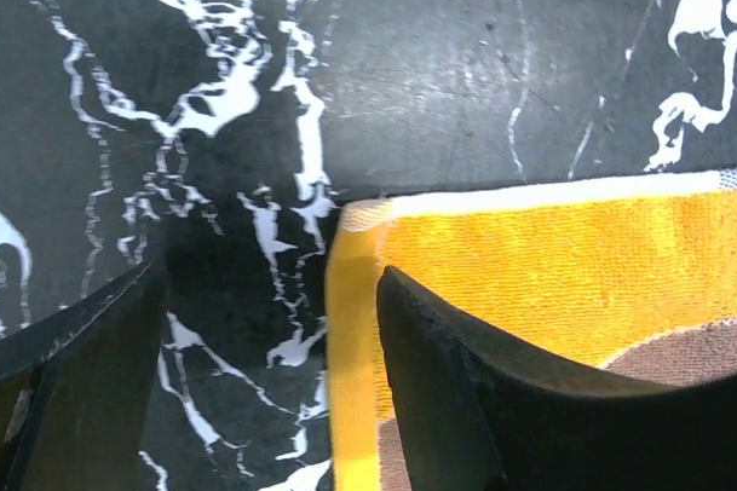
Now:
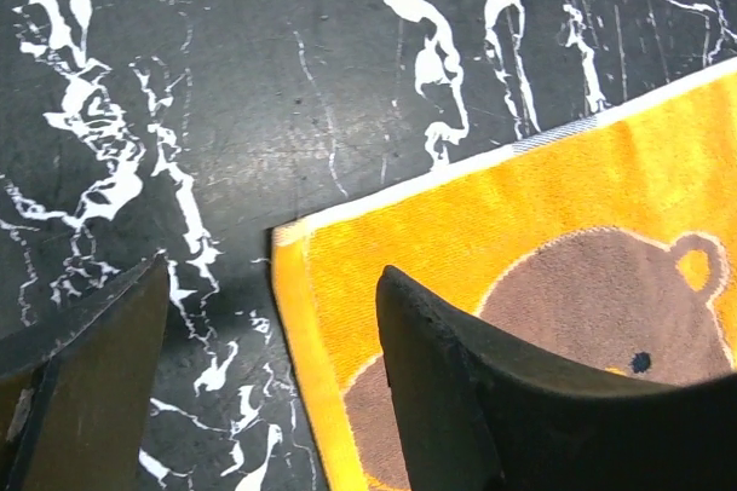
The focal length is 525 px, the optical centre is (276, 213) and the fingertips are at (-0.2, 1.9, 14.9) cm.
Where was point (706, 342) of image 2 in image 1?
out of view
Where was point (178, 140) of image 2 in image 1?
[316, 50]
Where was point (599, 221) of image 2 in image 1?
out of view
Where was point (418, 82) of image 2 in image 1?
[674, 29]
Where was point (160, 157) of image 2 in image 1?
[287, 68]
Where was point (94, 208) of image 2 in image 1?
[193, 118]
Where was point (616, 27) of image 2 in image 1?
out of view
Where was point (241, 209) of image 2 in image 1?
[376, 158]
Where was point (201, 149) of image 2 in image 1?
[343, 67]
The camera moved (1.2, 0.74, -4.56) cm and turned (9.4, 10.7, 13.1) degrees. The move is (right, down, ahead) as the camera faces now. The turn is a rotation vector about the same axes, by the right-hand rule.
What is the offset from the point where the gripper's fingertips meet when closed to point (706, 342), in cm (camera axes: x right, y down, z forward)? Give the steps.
Match in image 1: out of view, so can't triangulate
Depth: about 25.3 cm
Right of the camera: about 21.1 cm
Down from the camera: about 6.4 cm
Offset = (right, down, depth) - fingertips = (21.1, 6.4, 25.3) - (-0.2, 1.9, 14.9) = (21.3, 4.5, 10.4) cm
Between the fingers? no
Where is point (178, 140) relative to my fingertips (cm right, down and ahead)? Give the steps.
Match in image 1: (316, 50)
Lens distortion: small
Without the rotation = (316, 50) rotated by (-9.4, -10.7, -13.1) degrees = (191, 146)
Shift in x = 191 - 178 = 13 px
Pixels from centre = 191 - 276 = -85 px
Depth = (focal length * move right - pixels from centre * move ahead) / shift = (525 * 1.2 - (-85) * (-4.56)) / 13 = (630 - 387.6) / 13 = 242.4 / 13 = 18.6 cm
Right of the camera = (x - centre x) * depth / focal length = (178 - 276) * 18.6 / 525 = -3.5 cm
Down from the camera = (y - centre y) * depth / focal length = (140 - 213) * 18.6 / 525 = -2.6 cm
Offset = (right, down, depth) - fingertips = (-3.5, -2.6, 18.6) - (-0.2, 1.9, 14.9) = (-3.3, -4.5, 3.7) cm
Between the fingers? no
